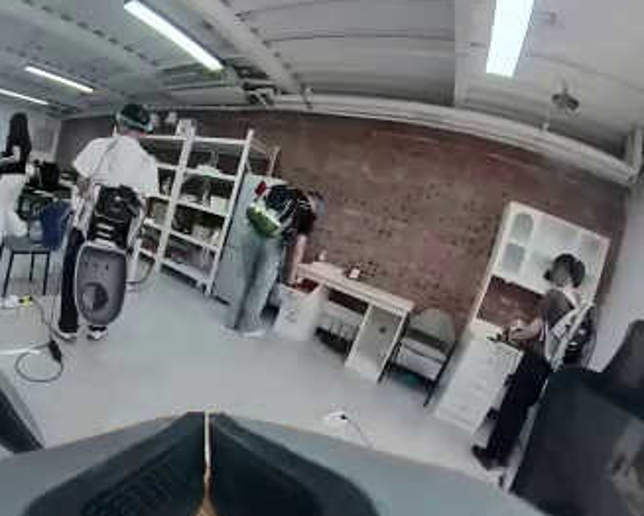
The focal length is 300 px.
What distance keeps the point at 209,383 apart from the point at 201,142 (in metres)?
3.05

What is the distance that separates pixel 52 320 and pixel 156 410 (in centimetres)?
113.7

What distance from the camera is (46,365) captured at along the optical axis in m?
1.11

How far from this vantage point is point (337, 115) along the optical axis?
3.52 meters

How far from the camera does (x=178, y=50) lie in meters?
3.08

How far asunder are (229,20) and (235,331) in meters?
2.97

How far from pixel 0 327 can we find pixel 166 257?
267.6 centimetres

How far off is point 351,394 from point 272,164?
2.80 m

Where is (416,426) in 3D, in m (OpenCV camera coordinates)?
(0.803, 1.268, 2.246)

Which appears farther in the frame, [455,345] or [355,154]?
[355,154]

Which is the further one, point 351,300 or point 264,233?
point 351,300

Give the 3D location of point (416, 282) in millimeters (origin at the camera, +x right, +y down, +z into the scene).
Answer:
(985, 247, 3251)

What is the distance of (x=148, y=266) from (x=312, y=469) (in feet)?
14.16

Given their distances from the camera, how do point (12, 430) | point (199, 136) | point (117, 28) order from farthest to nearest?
point (199, 136) → point (117, 28) → point (12, 430)

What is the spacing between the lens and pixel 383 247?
3361 mm

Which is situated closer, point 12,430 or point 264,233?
point 12,430

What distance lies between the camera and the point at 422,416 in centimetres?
244.7

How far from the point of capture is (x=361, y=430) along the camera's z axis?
1918mm

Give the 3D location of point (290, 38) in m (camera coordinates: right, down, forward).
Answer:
(-0.160, -2.206, 2.690)

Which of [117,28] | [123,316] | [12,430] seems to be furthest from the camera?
[117,28]

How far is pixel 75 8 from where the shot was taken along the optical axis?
1948 millimetres

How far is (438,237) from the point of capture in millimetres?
3191

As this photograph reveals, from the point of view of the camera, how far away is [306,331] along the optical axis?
10.506 ft
